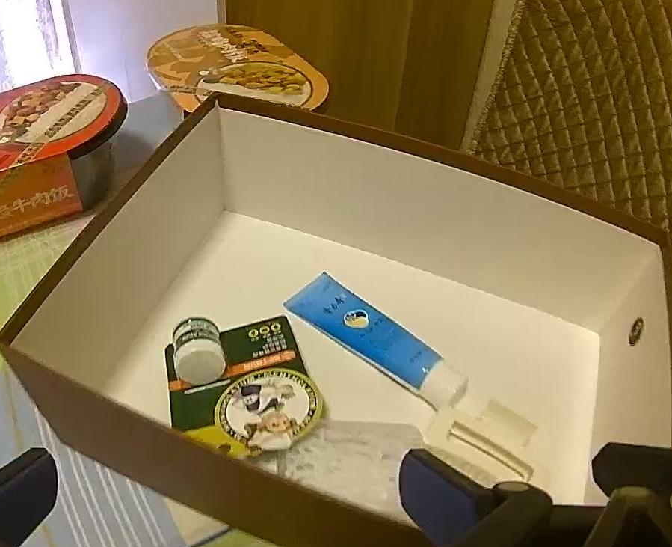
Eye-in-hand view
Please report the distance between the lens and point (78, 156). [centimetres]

38.8 cm

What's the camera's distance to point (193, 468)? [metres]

0.234 m

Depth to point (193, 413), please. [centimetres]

33.2 cm

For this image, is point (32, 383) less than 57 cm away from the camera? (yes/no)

yes

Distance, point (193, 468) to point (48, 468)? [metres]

0.133 m

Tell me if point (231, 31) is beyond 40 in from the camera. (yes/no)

no

